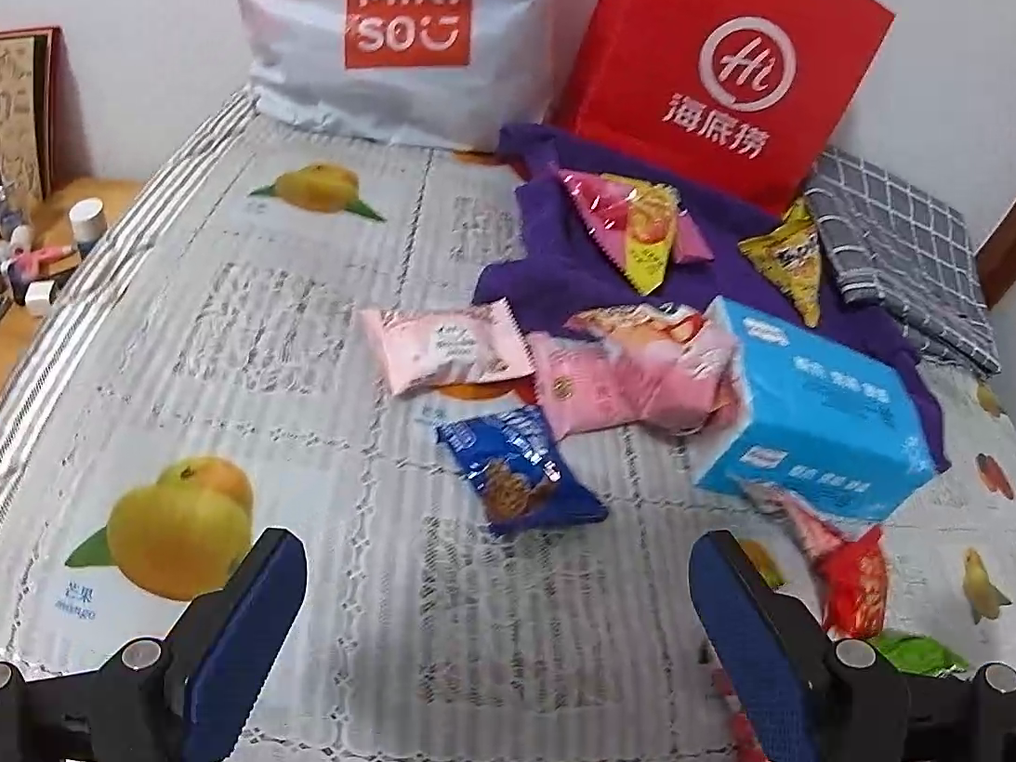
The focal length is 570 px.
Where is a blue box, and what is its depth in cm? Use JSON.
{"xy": [815, 407], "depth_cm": 24.9}
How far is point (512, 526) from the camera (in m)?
0.22
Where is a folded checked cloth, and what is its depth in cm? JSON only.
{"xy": [898, 242], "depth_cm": 51.5}
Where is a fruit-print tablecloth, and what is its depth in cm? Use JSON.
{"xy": [321, 389], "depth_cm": 24.2}
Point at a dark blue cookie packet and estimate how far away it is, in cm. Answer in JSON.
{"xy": [518, 471], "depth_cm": 23.1}
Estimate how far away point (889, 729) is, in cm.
5.1
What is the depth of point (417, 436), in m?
0.24
